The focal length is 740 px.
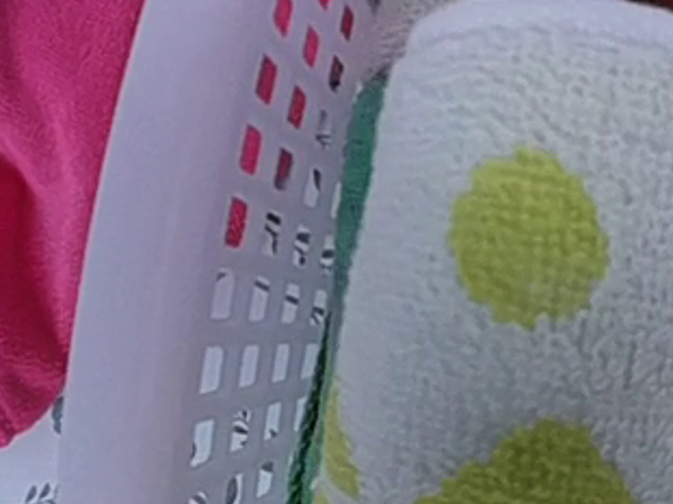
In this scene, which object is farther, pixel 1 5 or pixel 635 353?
pixel 1 5

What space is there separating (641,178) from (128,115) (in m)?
0.060

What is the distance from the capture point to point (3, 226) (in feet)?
0.579

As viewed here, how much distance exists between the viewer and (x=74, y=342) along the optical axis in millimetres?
85

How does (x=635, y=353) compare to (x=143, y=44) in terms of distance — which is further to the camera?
(x=143, y=44)

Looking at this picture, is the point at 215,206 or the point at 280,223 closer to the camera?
the point at 215,206

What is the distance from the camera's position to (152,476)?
0.086 meters

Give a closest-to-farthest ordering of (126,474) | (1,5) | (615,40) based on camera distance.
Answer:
(615,40), (126,474), (1,5)

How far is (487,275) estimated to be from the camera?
66mm

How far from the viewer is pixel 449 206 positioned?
2.64 inches

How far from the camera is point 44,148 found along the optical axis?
16.4 centimetres

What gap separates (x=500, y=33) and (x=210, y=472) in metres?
0.071

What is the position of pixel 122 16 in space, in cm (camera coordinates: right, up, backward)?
(-5.2, 5.4, -16.3)

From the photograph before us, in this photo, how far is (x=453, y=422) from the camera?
0.227ft

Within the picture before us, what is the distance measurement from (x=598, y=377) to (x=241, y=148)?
55mm

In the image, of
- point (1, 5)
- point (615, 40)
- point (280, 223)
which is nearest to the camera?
point (615, 40)

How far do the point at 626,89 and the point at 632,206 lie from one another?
1.1 cm

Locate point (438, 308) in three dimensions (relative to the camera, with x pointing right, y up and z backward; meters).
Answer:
(0.009, -0.005, -0.068)

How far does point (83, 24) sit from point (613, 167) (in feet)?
0.454

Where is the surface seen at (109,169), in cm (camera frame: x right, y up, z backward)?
(-2.8, 1.0, -8.7)

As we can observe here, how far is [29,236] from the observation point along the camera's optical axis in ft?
0.591

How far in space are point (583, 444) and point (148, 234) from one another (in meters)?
0.054

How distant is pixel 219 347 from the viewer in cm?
9.8
